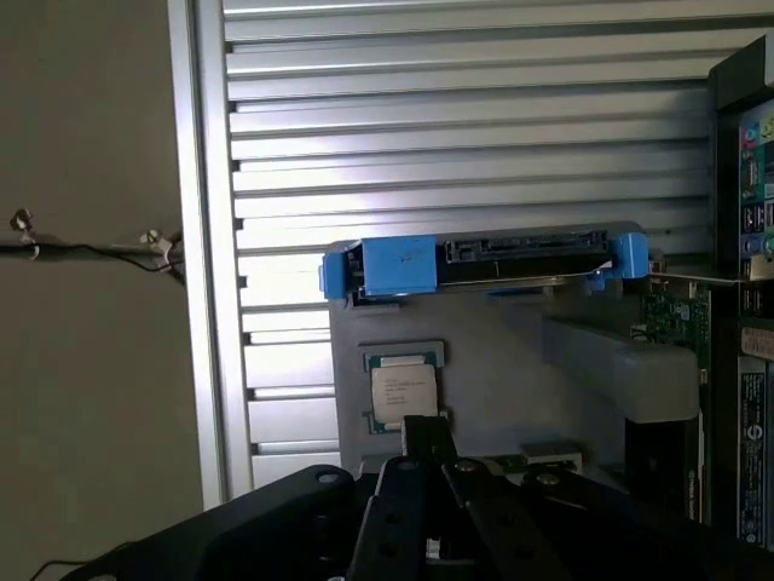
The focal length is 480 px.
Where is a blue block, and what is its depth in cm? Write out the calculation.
Position in the image: (399, 263)
Opposite edges: (364, 267), (435, 263)
Size in the image = √((435 − 364)² + (267 − 263)²) = 71 px
Physical size ≈ 2.5 cm
Depth = focal length × physical size ÷ size in the image = 480 × 2.5 ÷ 71 = 16.9 cm
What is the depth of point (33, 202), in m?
1.159
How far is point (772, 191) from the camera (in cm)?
27.8
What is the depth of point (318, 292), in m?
0.326
